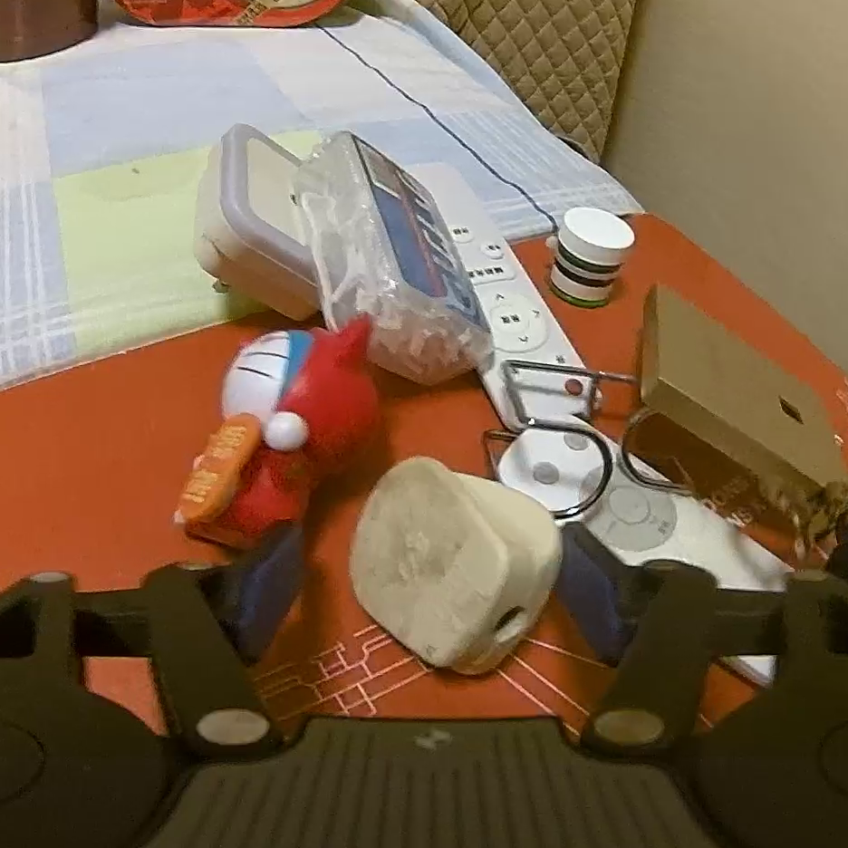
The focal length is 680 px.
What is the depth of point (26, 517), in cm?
17.2
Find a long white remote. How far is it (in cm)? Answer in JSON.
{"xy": [514, 311], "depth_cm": 25.3}
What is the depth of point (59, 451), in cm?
19.0
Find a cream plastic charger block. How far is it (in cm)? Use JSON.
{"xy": [455, 573], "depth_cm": 14.9}
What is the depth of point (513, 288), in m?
0.26
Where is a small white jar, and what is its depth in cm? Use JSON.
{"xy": [592, 256], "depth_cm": 26.7}
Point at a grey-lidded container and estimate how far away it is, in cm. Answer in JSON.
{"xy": [251, 229], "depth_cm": 20.8}
